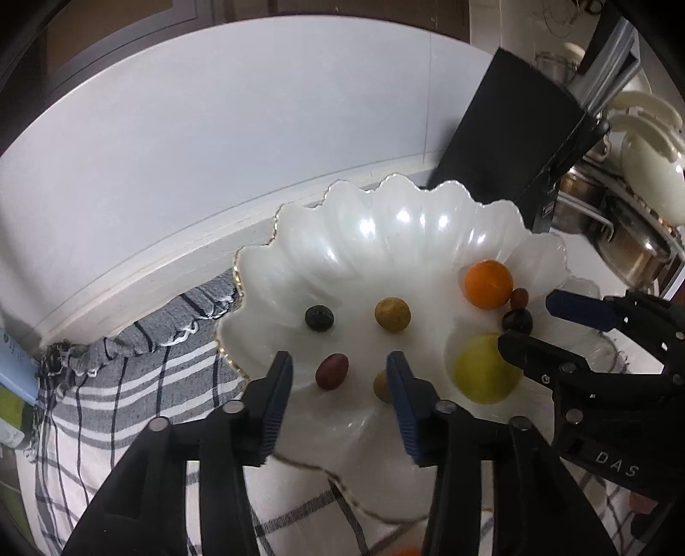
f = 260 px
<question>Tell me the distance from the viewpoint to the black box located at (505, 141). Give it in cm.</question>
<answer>19.3cm</answer>
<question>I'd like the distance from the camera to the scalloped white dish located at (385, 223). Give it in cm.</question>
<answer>25.2cm</answer>
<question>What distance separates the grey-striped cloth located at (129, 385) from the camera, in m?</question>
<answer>0.178m</answer>
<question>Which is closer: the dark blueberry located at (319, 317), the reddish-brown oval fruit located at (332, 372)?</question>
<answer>The reddish-brown oval fruit</answer>
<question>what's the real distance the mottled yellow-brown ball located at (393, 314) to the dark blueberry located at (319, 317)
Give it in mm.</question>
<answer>56mm</answer>
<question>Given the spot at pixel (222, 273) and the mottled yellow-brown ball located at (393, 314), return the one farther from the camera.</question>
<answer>The spot at pixel (222, 273)</answer>
